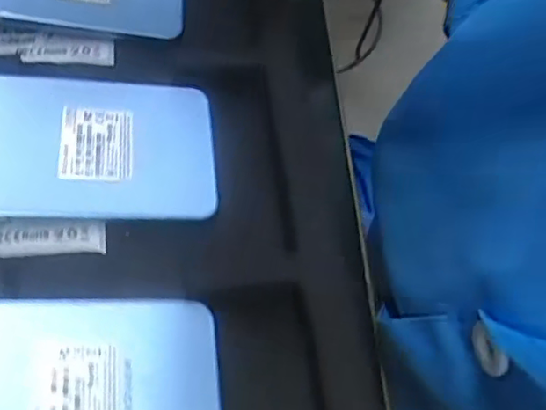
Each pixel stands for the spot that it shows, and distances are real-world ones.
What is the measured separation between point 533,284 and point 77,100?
0.21m

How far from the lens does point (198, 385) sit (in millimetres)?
251

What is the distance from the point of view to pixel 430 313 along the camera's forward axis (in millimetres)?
275

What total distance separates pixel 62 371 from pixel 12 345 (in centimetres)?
2.3

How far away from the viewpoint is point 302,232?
0.28 meters

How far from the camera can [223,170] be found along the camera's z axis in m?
0.29

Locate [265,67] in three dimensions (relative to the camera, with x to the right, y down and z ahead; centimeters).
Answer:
(-0.5, -7.4, 30.5)

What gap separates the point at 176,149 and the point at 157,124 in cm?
1.7

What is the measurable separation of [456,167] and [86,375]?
0.598 feet

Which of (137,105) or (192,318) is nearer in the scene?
(192,318)

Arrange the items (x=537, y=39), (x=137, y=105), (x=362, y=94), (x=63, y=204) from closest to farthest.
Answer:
(x=537, y=39)
(x=63, y=204)
(x=137, y=105)
(x=362, y=94)

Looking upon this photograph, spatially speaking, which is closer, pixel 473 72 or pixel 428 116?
pixel 473 72

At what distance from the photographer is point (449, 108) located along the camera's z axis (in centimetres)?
26.9

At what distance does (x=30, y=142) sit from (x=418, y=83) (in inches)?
7.32

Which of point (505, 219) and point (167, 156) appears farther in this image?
point (167, 156)

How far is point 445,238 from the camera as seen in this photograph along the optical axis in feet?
0.89

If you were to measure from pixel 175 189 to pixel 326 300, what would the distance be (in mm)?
86

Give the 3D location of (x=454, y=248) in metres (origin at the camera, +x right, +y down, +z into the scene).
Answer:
(0.076, 0.018, 0.266)

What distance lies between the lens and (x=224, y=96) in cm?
30.6

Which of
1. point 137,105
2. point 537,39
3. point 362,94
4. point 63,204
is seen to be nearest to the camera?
point 537,39

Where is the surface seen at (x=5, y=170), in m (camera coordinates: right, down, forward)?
(-0.125, -0.016, 0.254)

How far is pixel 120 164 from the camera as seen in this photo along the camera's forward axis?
0.899 ft

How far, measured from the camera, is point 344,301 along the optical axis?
0.27 meters
